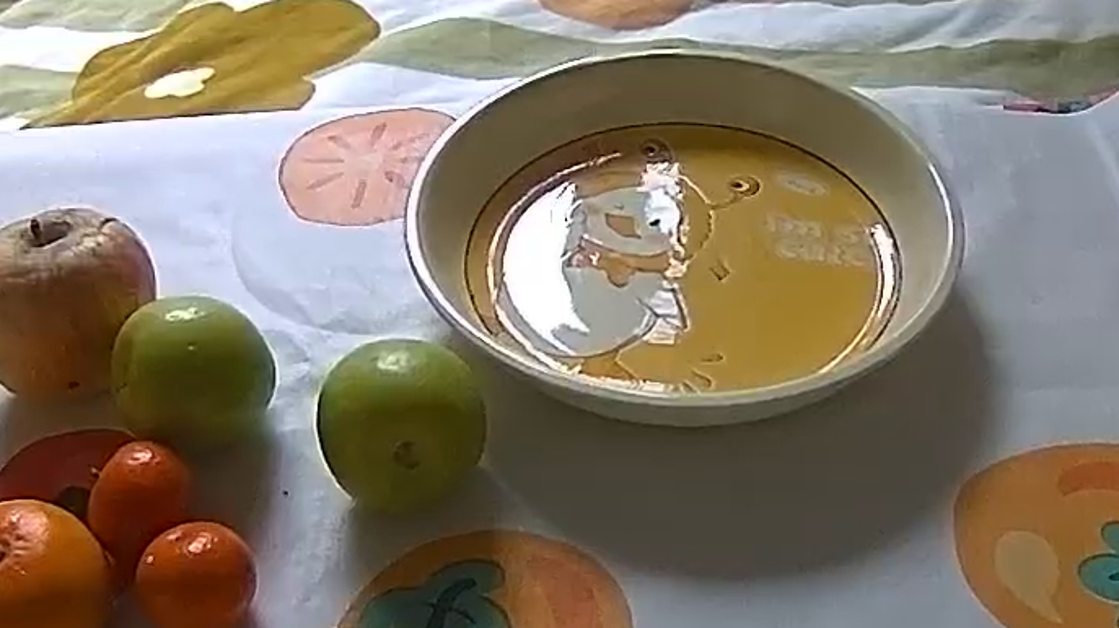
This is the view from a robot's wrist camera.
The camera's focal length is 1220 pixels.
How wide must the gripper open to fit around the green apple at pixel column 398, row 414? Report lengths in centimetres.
Best guess: 5.1 cm.

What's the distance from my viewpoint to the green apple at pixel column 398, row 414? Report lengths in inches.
13.9 in from the camera.

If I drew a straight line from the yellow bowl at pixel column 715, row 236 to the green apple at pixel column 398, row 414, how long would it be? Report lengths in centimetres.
Straight line: 15.9 cm.

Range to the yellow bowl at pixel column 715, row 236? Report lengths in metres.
Roughly 0.457 m.

